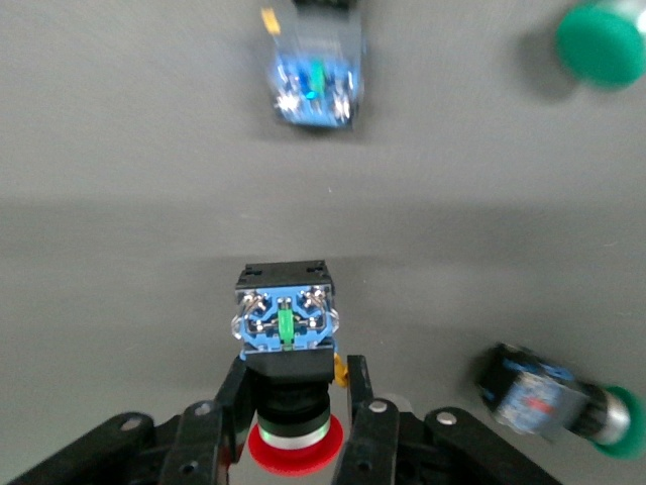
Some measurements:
the red button at pixel (288, 384) depth estimate: 6 inches
distance camera to point (118, 386): 9 inches
d(the red button at pixel (288, 384), point (51, 409)): 7 inches
point (131, 22) camera range: 7 inches
distance point (331, 445) to point (299, 344): 2 inches
